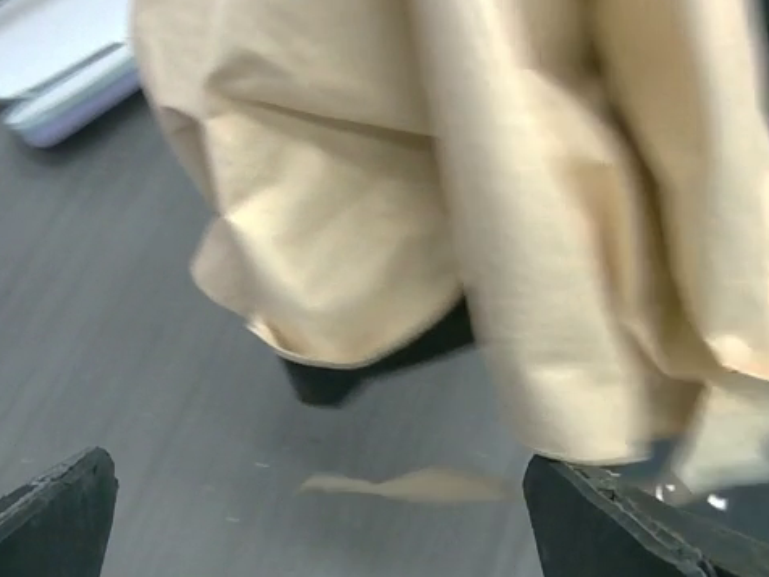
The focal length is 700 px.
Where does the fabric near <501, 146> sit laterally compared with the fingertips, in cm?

Close to 2.9 centimetres to the right.

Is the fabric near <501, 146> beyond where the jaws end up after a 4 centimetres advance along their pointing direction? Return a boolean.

false

